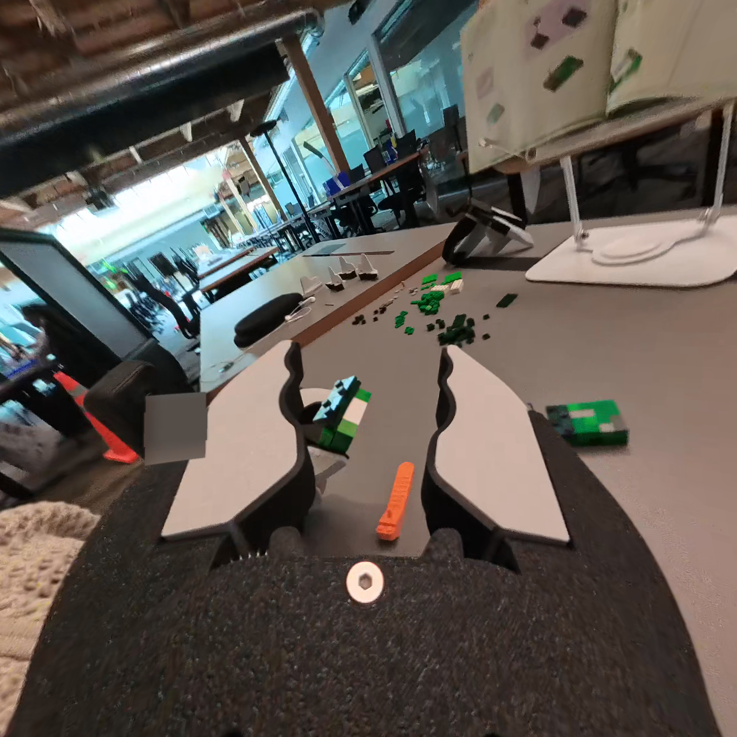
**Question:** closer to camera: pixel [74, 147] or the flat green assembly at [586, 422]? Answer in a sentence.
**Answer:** Between pixel [74, 147] and the flat green assembly at [586, 422], the one that comes first in depth is the flat green assembly at [586, 422].

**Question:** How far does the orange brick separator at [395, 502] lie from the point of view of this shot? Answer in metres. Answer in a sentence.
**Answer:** The z-distance from the camera to the orange brick separator at [395, 502] is 0.266 metres.

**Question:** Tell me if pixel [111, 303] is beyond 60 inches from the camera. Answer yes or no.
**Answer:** No.

